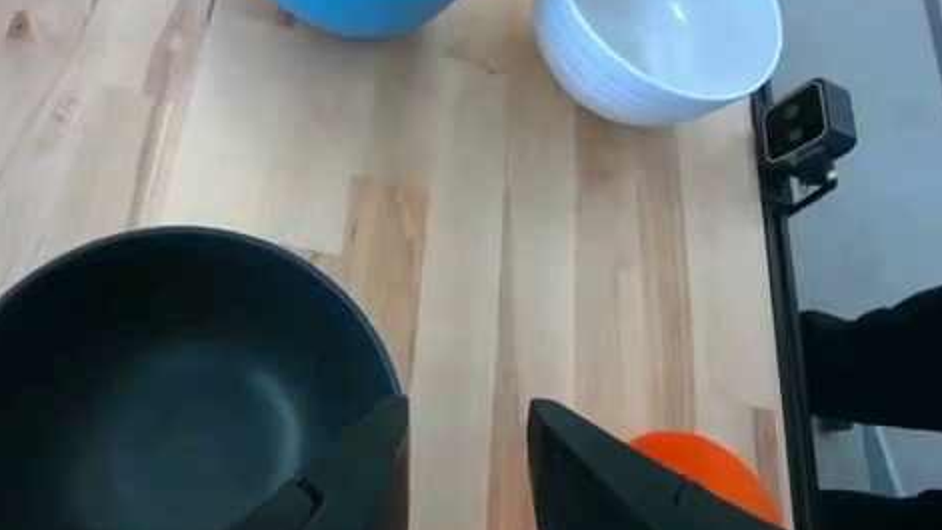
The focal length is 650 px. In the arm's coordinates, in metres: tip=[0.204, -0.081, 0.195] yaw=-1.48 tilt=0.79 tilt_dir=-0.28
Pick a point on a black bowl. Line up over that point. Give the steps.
Black bowl: at (173, 365)
Spot straight below the gripper: (283, 512)
Gap right in the image ≈ -0.052 m
Gap up in the image ≈ 0.054 m
Image right, in the arm's axes = (cos(yaw), sin(yaw)) = (cos(-1.48), sin(-1.48)) = (0.091, -0.996)
Image up, in the arm's axes = (-sin(yaw), cos(yaw)) = (0.996, 0.091)
Move = gap right × image right + gap up × image up = -0.052 × (0.091, -0.996) + 0.054 × (0.996, 0.091) = (0.049, 0.057) m
Target = tip + move = (0.204, -0.081) + (0.049, 0.057) = (0.253, -0.024) m
Length of the move = √(0.049² + 0.057²) = 0.075 m
Lined up already (within 0.02 m)? 0.075 ≥ 0.02, so no
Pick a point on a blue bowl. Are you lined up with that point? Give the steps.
Blue bowl: at (351, 7)
Spot straight below the gripper: (283, 512)
Gap right in the image ≈ 0.007 m
Gap up in the image ≈ 0.228 m
Image right, in the arm's axes = (cos(yaw), sin(yaw)) = (cos(-1.48), sin(-1.48)) = (0.091, -0.996)
Image up, in the arm's axes = (-sin(yaw), cos(yaw)) = (0.996, 0.091)
Move = gap right × image right + gap up × image up = 0.007 × (0.091, -0.996) + 0.228 × (0.996, 0.091) = (0.228, 0.014) m
Target = tip + move = (0.204, -0.081) + (0.228, 0.014) = (0.432, -0.067) m
Length of the move = √(0.228² + 0.014²) = 0.228 m
Lined up (within 0.02 m)? 0.228 ≥ 0.02, so no
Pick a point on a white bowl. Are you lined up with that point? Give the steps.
White bowl: at (657, 15)
Spot straight below the gripper: (283, 512)
Gap right in the image ≈ 0.212 m
Gap up in the image ≈ 0.310 m
Image right, in the arm's axes = (cos(yaw), sin(yaw)) = (cos(-1.48), sin(-1.48)) = (0.091, -0.996)
Image up, in the arm's axes = (-sin(yaw), cos(yaw)) = (0.996, 0.091)
Move = gap right × image right + gap up × image up = 0.212 × (0.091, -0.996) + 0.310 × (0.996, 0.091) = (0.328, -0.183) m
Target = tip + move = (0.204, -0.081) + (0.328, -0.183) = (0.532, -0.264) m
Length of the move = √(0.328² + (-0.183)²) = 0.376 m
Lined up (within 0.02 m)? 0.376 ≥ 0.02, so no
